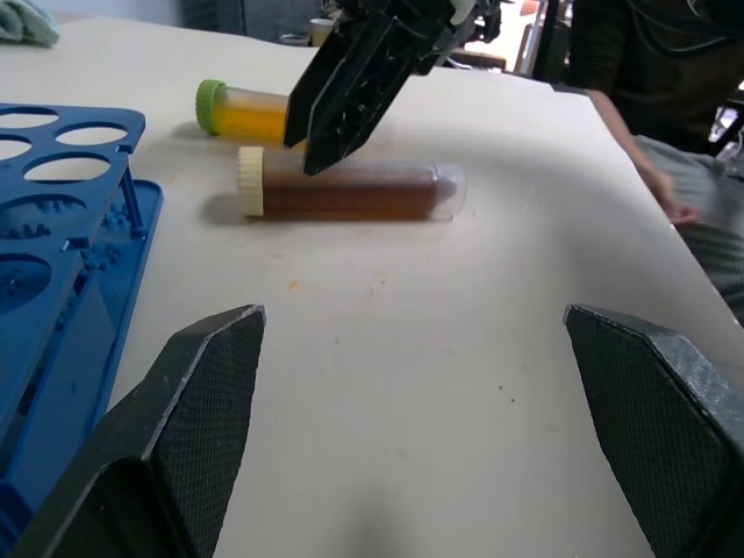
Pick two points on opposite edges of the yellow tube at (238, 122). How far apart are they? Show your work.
Physical size ≈ 3.5 cm
Opposite edges: (234, 141), (246, 89)
Apparent size = √((246 − 234)² + (141 − 89)²) = 53 px
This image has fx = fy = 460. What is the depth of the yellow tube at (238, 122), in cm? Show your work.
Depth = focal length × physical size / apparent size = 460 × 3.5 / 53 = 30.4 cm
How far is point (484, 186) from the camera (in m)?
0.293
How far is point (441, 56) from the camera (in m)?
0.215
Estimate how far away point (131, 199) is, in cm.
19.4
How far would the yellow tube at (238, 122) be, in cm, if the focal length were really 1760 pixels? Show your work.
Depth = focal length × physical size / apparent size = 1760 × 3.5 / 53 = 116.2 cm
